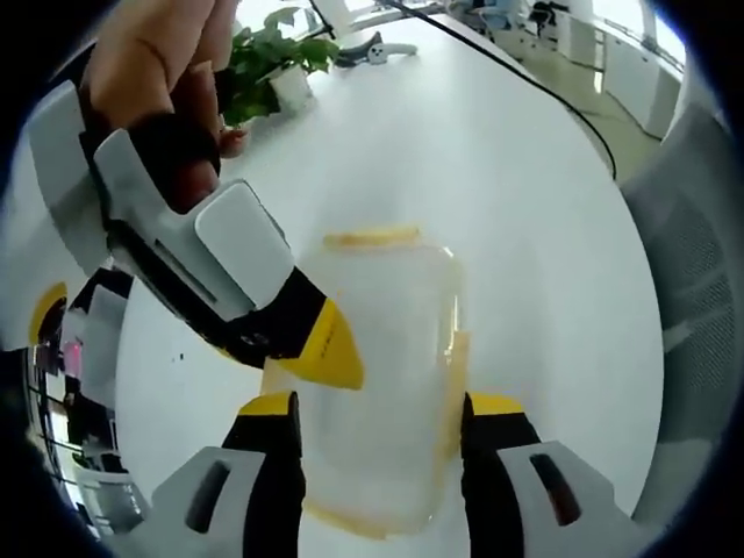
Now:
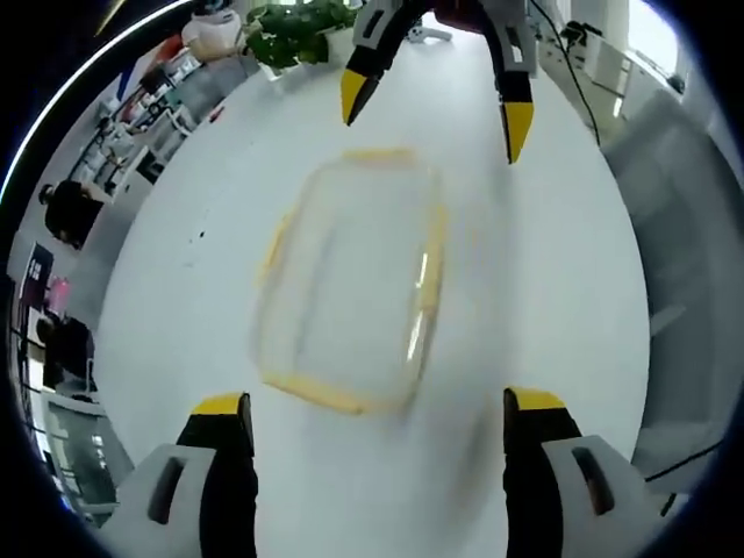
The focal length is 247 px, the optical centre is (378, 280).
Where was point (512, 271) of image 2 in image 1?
hidden
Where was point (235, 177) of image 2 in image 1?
hidden
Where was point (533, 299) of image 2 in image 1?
hidden
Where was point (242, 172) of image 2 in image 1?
hidden
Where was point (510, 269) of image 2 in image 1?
hidden
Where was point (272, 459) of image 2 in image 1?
out of view
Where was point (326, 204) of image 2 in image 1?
hidden
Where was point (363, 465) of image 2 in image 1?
out of view
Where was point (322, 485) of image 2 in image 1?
out of view
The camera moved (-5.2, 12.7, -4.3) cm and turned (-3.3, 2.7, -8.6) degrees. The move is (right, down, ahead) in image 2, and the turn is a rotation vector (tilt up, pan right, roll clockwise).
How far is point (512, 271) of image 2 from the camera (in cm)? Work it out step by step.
In image 1: hidden, so can't triangulate
Estimated depth: about 19.2 cm
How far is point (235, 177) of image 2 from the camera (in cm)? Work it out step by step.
In image 1: hidden, so can't triangulate
Estimated depth: about 35.5 cm
